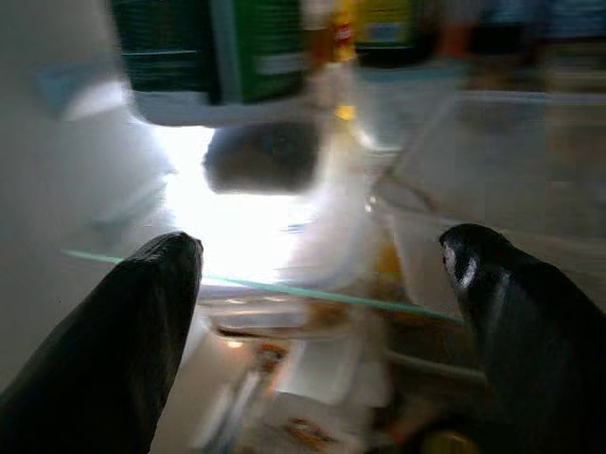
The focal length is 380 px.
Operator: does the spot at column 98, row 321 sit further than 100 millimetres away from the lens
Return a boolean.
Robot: false
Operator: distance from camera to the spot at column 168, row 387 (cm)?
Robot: 7.8 centimetres or so.
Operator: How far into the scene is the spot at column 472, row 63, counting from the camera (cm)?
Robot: That's 25.6 centimetres.
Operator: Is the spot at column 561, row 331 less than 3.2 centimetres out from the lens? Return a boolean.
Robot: false
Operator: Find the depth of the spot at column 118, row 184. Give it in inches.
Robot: The spot at column 118, row 184 sits about 8.7 inches away.
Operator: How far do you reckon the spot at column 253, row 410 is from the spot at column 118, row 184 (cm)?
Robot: That's roughly 18.9 centimetres.
